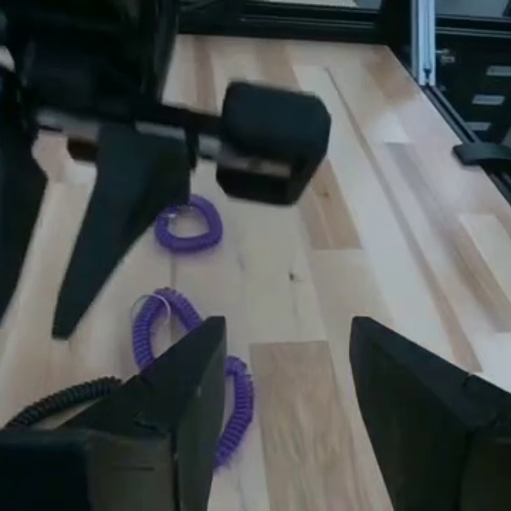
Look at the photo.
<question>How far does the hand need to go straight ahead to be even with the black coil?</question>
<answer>3.3 inches forward.</answer>
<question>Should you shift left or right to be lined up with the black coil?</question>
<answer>Hmm, left.</answer>
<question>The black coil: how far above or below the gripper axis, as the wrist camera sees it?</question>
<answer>Shift 3.4 inches down to line up.</answer>
